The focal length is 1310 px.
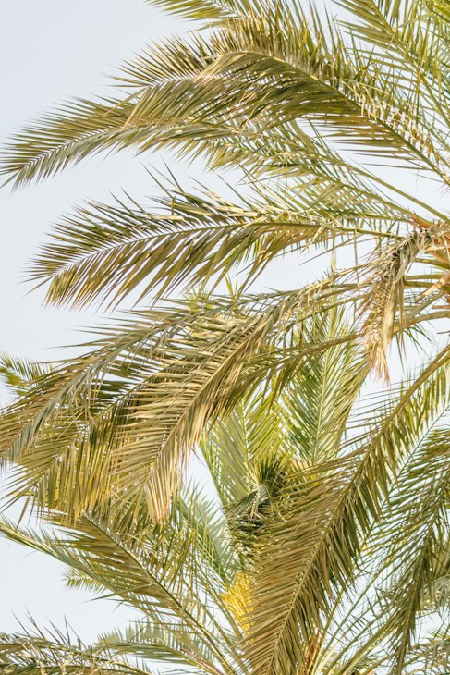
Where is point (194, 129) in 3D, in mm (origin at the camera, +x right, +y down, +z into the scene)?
(-192, -1313, 8426)

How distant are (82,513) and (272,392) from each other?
171 centimetres

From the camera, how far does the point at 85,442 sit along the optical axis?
848cm

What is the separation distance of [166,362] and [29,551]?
399cm

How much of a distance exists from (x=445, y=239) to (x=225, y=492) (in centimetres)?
477

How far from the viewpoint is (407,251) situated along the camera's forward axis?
724cm

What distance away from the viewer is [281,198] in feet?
28.6

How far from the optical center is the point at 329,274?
845 cm

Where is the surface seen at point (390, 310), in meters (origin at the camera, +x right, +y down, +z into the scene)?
(0.84, -0.14, 6.65)

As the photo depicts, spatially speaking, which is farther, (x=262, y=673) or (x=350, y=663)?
(x=350, y=663)

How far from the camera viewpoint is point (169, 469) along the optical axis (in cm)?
754

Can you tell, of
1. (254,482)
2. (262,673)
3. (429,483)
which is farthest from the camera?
(254,482)

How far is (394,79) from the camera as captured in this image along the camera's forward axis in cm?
847

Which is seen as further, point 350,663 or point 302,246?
point 350,663

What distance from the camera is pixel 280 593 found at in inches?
337

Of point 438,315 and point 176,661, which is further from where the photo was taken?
point 176,661

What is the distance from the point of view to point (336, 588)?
8772mm

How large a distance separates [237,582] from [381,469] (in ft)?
11.2

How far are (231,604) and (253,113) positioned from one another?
17.9 ft

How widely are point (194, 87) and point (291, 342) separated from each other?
91.8 inches

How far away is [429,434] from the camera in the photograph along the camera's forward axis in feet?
34.9

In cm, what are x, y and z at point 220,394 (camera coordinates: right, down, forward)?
(-3, 36, 818)

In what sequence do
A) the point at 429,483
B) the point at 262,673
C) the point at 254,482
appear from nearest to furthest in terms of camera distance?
the point at 262,673, the point at 429,483, the point at 254,482
